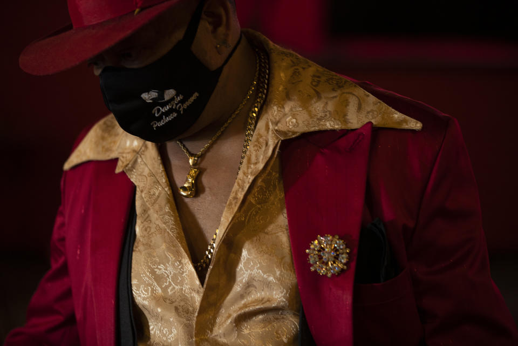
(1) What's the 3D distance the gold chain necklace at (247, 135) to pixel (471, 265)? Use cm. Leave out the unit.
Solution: 29.9
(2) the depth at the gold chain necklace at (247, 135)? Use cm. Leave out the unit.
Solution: 92.0
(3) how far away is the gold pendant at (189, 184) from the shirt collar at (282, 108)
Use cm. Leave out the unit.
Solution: 14.3
